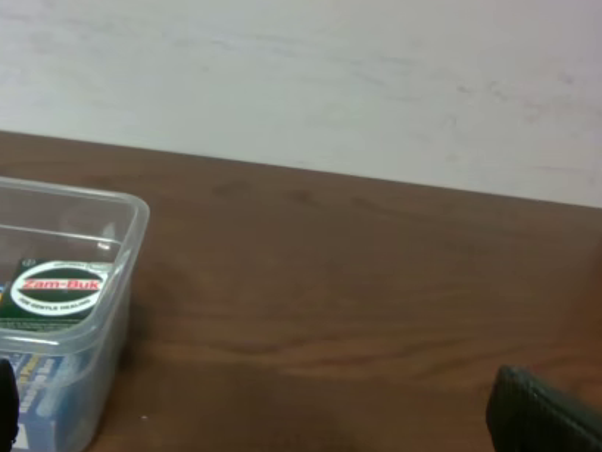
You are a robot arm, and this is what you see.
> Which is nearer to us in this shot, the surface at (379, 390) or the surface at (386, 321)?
surface at (379, 390)
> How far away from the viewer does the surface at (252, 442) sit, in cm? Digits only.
26.7
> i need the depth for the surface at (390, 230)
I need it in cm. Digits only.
51.2
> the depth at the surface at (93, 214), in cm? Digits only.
27.2
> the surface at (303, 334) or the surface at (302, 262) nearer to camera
surface at (303, 334)
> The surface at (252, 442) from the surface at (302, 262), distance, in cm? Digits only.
18.8
